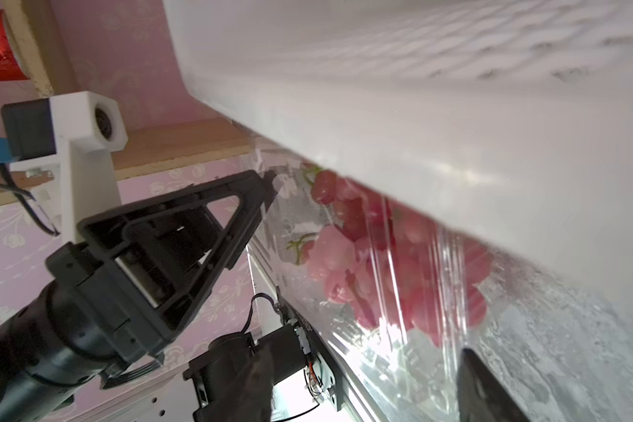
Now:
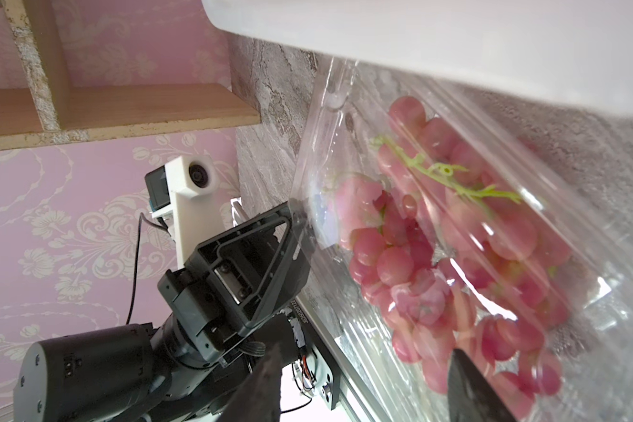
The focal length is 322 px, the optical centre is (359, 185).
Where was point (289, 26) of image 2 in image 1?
[216, 94]
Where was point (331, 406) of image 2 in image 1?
[337, 407]
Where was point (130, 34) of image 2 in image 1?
[140, 83]
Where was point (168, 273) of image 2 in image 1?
moved
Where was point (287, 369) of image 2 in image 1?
[297, 375]
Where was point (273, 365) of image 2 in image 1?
on the gripper
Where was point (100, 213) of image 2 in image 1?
hidden
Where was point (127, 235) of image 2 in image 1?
hidden
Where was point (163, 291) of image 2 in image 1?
moved
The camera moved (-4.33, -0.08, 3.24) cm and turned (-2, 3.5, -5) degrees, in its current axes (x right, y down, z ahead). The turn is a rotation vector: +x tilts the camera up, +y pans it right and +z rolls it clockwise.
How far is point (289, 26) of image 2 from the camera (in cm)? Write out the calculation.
Match in image 1: (216, 94)
Lens distortion: small, but non-square pixels can throw off triangulation
Depth by eye ≈ 9.7 cm
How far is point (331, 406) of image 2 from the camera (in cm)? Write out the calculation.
Match in image 1: (337, 407)
Lens distortion: small, but non-square pixels can throw off triangulation
Depth by eye ≈ 39.3 cm
